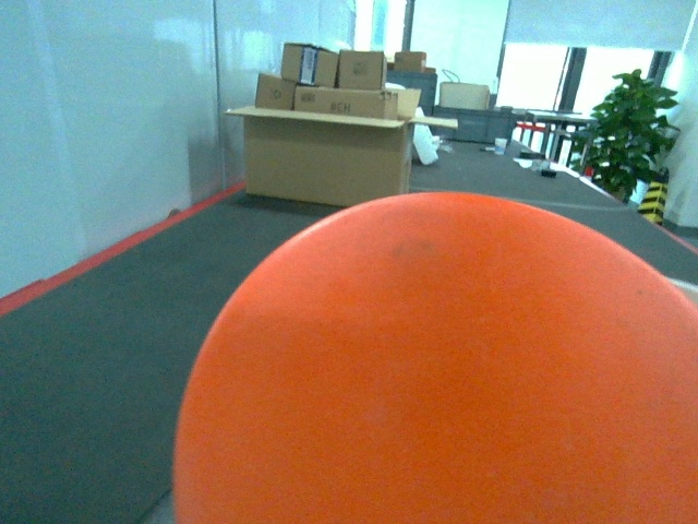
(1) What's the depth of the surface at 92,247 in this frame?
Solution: 86.0 cm
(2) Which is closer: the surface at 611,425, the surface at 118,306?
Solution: the surface at 611,425
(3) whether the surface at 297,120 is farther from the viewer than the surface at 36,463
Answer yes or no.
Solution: yes
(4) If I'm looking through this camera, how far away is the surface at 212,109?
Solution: 126.5 cm
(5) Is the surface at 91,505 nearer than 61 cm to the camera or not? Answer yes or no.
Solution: yes
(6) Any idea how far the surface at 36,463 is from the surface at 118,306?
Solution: 31.1 cm
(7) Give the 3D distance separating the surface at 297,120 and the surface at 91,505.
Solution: 104.5 cm
